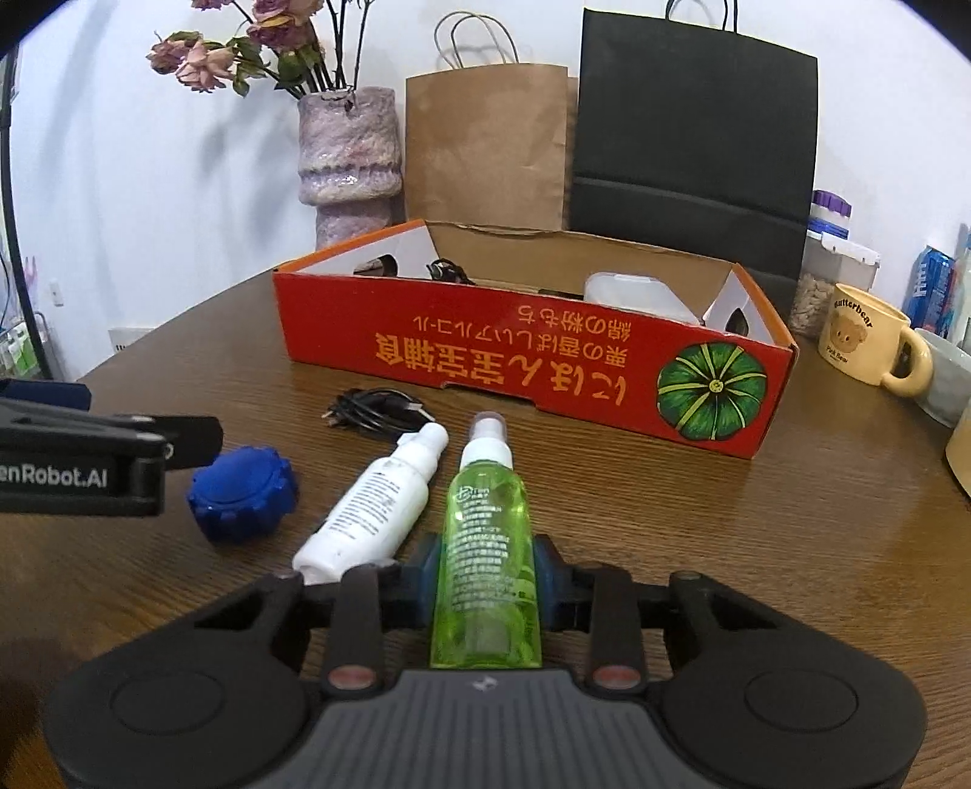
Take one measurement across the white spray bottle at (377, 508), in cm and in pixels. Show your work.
Physical size ≈ 2.8 cm
Edge pixels: (351, 486), (408, 533)
Size in the image = √((408 - 351)² + (533 - 486)²) = 74 px
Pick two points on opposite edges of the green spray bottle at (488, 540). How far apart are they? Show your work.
Physical size ≈ 2.7 cm
Edge pixels: (441, 541), (533, 540)
Size in the image = √((533 - 441)² + (541 - 540)²) = 92 px
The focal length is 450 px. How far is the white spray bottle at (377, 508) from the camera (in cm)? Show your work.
Depth = focal length × physical size / size in the image = 450 × 2.8 / 74 = 17.0 cm
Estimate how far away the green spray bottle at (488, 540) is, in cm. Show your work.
Depth = focal length × physical size / size in the image = 450 × 2.7 / 92 = 13.2 cm
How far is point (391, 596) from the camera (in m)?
0.094
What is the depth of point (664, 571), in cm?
16.7
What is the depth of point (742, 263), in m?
0.387
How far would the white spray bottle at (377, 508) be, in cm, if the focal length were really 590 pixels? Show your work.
Depth = focal length × physical size / size in the image = 590 × 2.8 / 74 = 22.3 cm
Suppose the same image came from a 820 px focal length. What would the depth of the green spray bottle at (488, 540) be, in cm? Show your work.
Depth = focal length × physical size / size in the image = 820 × 2.7 / 92 = 24.1 cm
